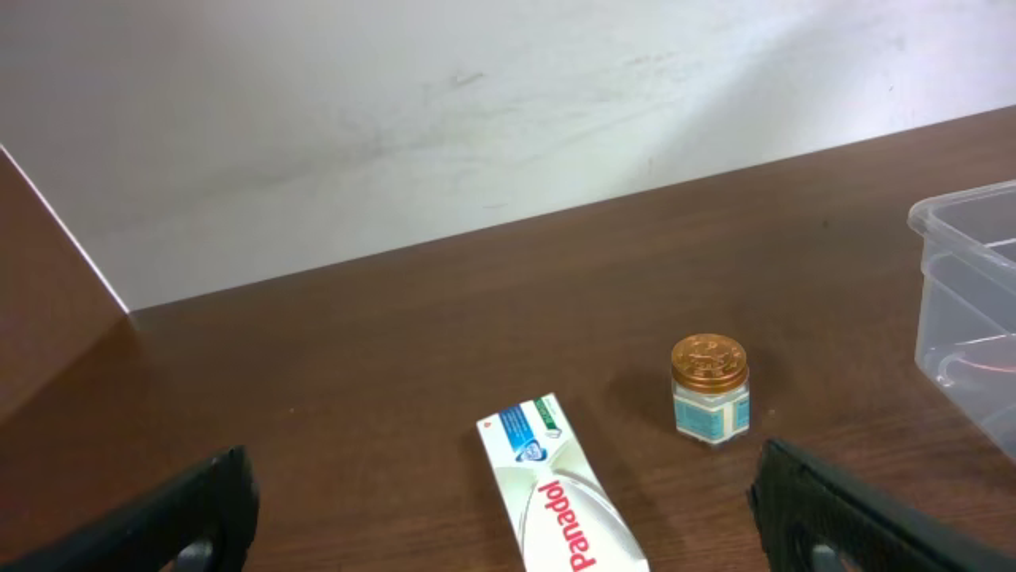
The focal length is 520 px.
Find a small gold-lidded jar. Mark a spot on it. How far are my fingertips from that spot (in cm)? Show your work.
Where the fingertips would meet: at (504, 470), depth: about 9.5 cm
Small gold-lidded jar: at (707, 356), depth: about 27.7 cm
Forward = object depth - fingertip depth = 27.7 - 9.5 = 18.2 cm
Right of the fingertips: about 10.8 cm
Down from the fingertips: about 0.3 cm
Total distance = sqrt(forward^2 + right^2 + down^2) = sqrt(18.2^2 + 10.8^2 + 0.3^2) = 21.2 cm
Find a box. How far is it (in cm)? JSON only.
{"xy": [573, 534], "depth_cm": 23.4}
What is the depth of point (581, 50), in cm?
54.4
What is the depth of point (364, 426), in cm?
37.9
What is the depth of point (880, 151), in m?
0.555
